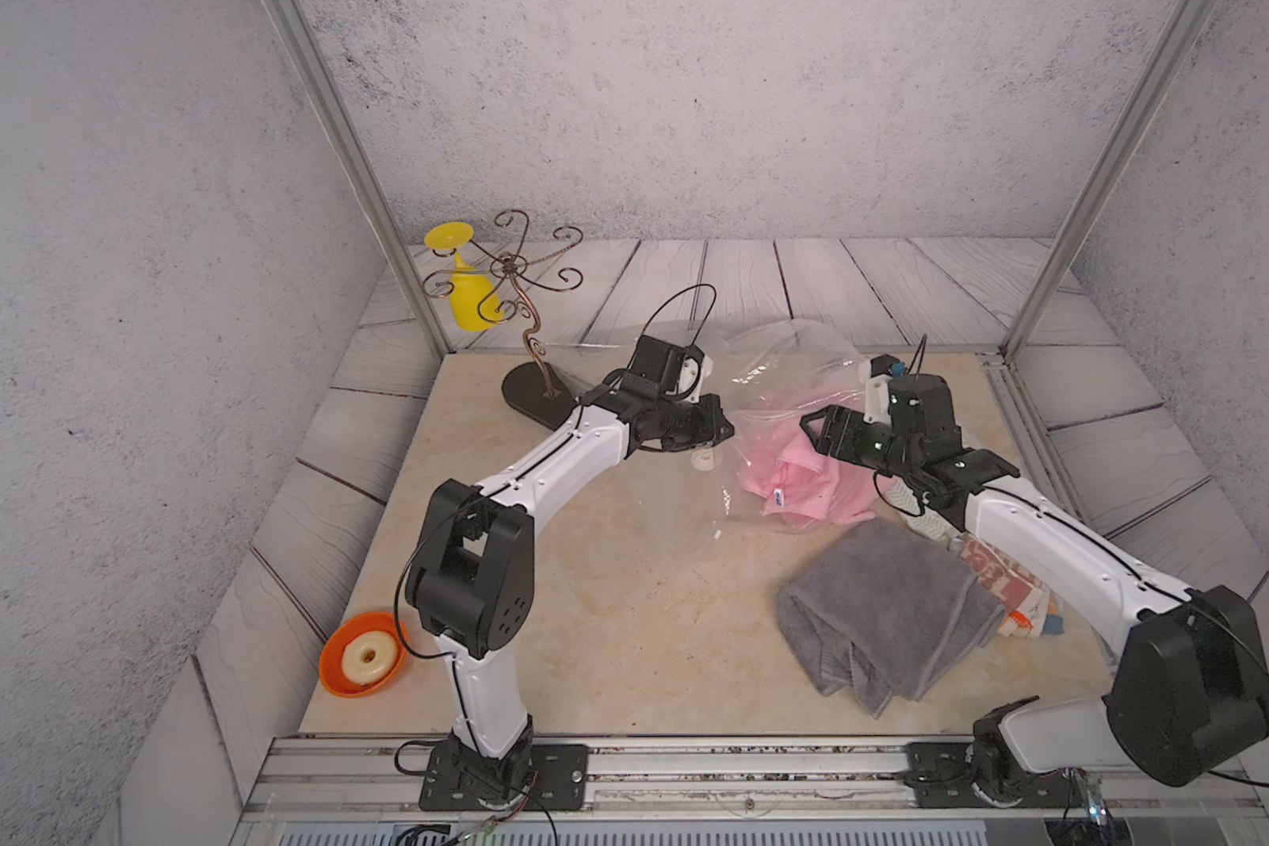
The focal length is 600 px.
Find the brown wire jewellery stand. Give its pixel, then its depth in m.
(510, 265), 0.920 m
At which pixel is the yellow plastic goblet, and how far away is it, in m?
(472, 294), 0.981 m
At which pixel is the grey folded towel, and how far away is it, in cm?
(881, 615), 83.4 cm
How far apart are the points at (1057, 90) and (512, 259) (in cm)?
85.3
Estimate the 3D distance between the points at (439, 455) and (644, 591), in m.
0.45
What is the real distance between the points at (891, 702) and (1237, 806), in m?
0.41
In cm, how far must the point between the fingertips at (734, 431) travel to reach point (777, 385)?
14.5
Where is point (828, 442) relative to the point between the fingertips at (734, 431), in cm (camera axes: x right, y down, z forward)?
11.4, 0.7, -11.9
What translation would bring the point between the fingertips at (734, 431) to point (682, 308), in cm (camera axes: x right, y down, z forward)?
-7.3, -16.3, -15.0
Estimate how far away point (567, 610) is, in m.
0.90
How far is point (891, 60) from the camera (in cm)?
85.7
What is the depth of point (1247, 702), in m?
0.43
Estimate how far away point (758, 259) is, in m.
1.11
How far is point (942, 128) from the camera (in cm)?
92.9
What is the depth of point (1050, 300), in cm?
114.3
